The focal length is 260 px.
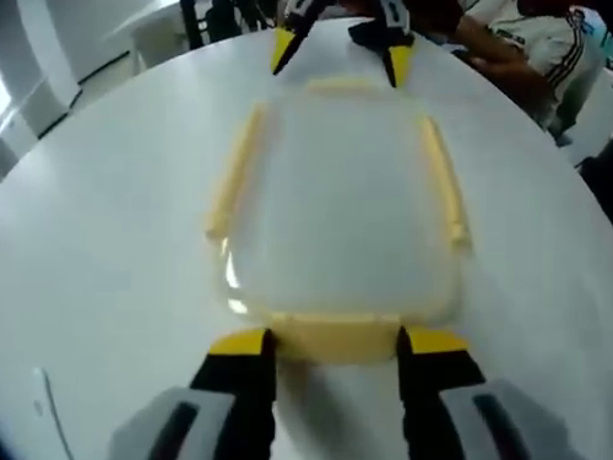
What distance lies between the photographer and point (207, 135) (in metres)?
0.20

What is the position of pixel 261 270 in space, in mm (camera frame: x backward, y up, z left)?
(-143, -23, 25)

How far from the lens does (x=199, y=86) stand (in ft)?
0.83

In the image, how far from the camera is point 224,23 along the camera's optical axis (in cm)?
124.6

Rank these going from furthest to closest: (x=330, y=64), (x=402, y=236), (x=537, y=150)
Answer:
(x=330, y=64), (x=537, y=150), (x=402, y=236)

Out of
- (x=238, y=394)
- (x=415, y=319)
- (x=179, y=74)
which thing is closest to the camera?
(x=238, y=394)

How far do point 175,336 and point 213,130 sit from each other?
6.61 inches

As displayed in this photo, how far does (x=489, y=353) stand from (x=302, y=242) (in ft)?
0.43

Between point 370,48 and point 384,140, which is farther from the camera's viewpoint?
point 370,48

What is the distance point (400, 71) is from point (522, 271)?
0.20 m

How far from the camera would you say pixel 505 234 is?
138 mm

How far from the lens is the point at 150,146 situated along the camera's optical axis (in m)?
0.21

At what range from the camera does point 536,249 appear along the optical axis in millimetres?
130

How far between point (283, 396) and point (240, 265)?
0.251ft

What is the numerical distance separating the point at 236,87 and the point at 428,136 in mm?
201

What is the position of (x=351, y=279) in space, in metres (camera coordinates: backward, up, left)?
(-0.136, -0.027, -0.024)

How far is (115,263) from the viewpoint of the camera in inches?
6.01

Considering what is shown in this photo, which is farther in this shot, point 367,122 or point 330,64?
point 330,64

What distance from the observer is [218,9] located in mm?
1158

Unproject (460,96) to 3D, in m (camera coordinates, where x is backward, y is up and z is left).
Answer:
(-0.215, 0.143, -0.164)

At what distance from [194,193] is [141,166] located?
0.261ft

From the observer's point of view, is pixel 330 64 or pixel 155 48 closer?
pixel 330 64

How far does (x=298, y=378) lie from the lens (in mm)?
115
